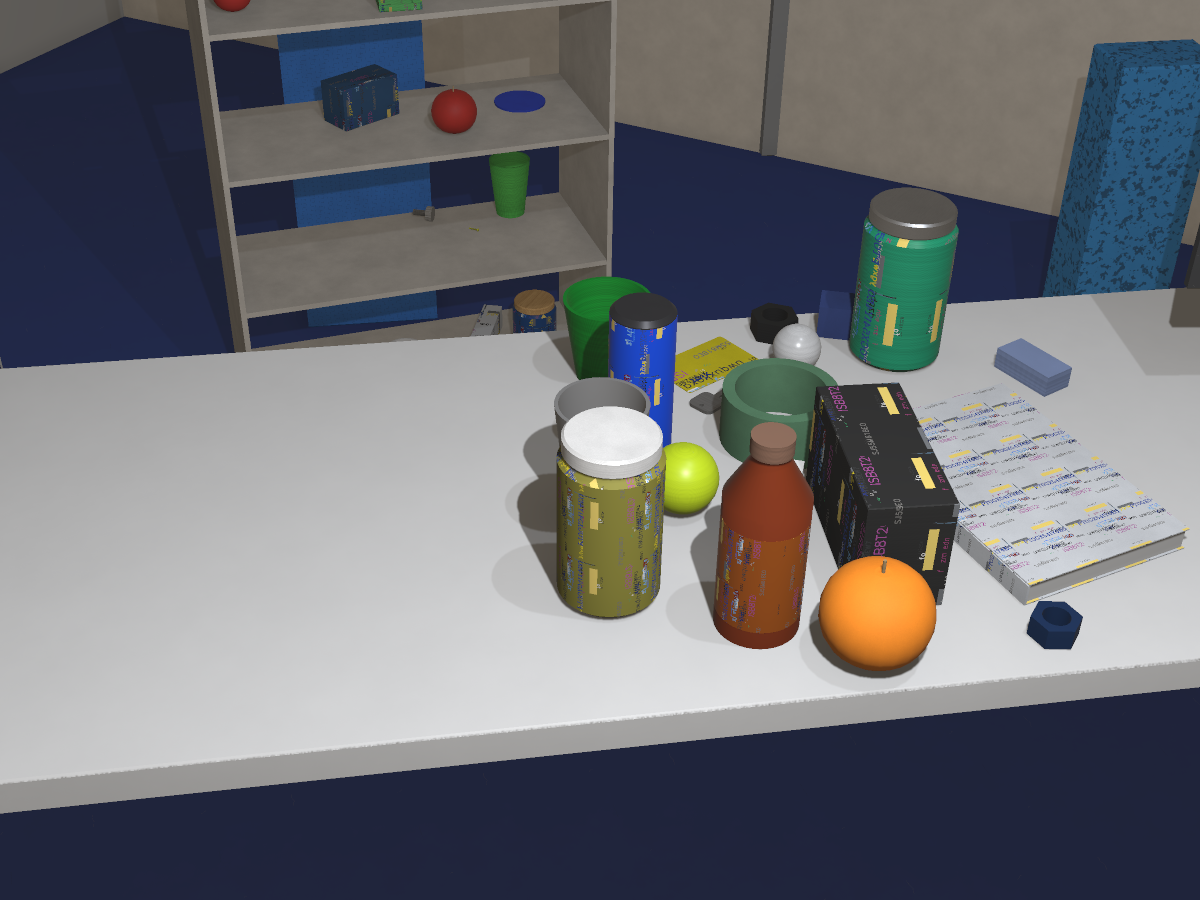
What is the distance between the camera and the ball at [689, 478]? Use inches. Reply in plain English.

The depth at the ball at [689, 478] is 46.4 inches.

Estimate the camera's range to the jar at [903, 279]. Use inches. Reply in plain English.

The estimated depth of the jar at [903, 279] from the camera is 52.3 inches.

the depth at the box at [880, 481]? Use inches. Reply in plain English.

The box at [880, 481] lies at roughly 43.2 inches from the camera.

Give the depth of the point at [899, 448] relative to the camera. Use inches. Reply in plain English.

From where the picture was taken, the point at [899, 448] is about 44.5 inches away.

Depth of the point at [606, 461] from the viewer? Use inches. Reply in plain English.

The camera sees the point at [606, 461] at a depth of 40.7 inches.

